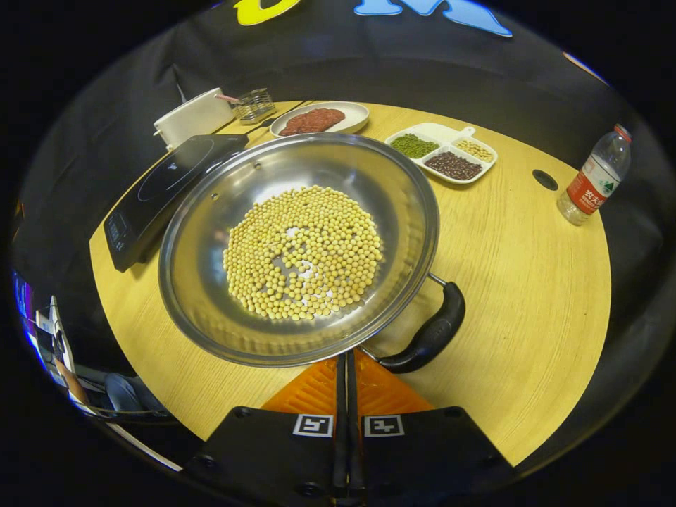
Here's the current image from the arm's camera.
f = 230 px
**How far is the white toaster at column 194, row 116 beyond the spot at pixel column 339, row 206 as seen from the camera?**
0.189m.

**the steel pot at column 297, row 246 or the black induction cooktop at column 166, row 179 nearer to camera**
The steel pot, it seems.

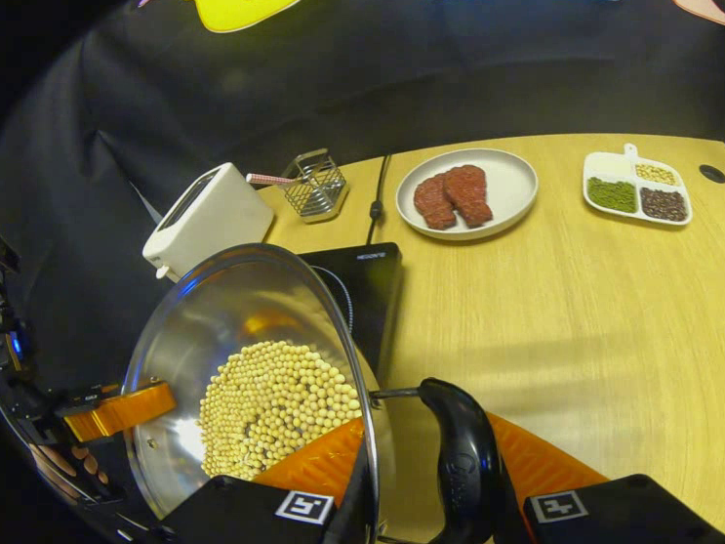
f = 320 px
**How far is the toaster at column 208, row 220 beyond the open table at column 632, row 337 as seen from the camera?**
0.250m.

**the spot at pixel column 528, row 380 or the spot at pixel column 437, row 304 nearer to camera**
The spot at pixel column 528, row 380, it seems.

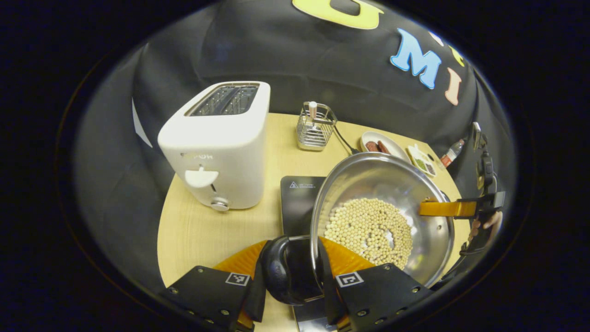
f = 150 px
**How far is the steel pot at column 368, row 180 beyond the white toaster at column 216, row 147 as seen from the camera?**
0.093m.

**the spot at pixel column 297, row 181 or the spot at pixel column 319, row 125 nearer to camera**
The spot at pixel column 297, row 181, it seems.

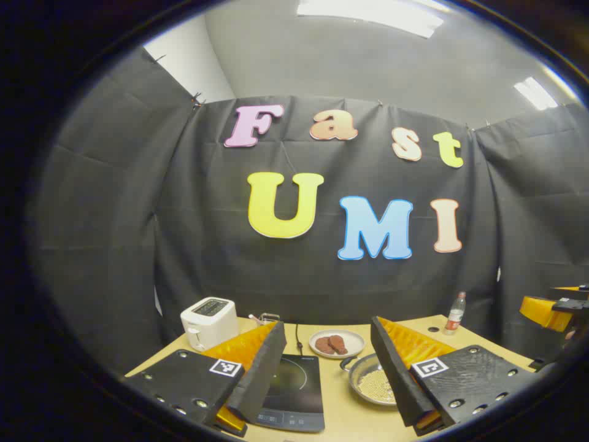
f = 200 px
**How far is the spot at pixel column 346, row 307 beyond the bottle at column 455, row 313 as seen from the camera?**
0.307m.

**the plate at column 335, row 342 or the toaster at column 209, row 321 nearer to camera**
The toaster, it seems.

